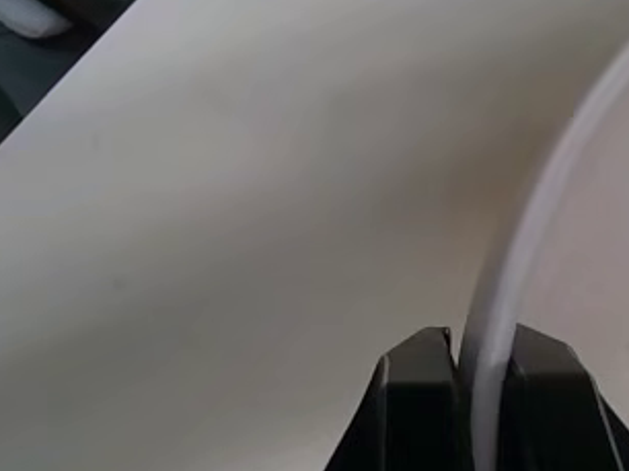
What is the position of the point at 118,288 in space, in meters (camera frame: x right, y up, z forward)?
(-0.059, -0.017, 0.259)

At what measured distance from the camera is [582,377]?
7.3cm

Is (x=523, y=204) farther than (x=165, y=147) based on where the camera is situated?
No

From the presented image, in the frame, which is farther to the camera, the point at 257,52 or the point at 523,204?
the point at 257,52

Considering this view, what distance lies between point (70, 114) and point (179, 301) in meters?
0.07

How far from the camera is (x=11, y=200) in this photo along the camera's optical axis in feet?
0.85

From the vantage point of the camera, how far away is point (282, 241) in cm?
27.1

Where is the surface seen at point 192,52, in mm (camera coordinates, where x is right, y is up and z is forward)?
(-39, 60, 279)

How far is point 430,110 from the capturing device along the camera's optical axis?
29.6 cm

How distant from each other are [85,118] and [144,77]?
23mm

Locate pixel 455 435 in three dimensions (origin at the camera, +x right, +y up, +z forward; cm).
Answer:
(1.2, -1.7, 6.9)

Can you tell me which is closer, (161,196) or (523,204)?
(523,204)

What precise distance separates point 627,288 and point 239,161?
17.8 cm

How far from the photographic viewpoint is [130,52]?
0.27m

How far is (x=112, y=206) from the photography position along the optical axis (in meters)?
0.26

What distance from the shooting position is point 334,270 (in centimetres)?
27.1

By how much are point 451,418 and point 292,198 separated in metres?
0.21

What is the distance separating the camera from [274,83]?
0.932 ft

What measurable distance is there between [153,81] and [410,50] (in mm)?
92

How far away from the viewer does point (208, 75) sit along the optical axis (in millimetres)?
279

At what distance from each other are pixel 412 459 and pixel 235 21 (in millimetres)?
238
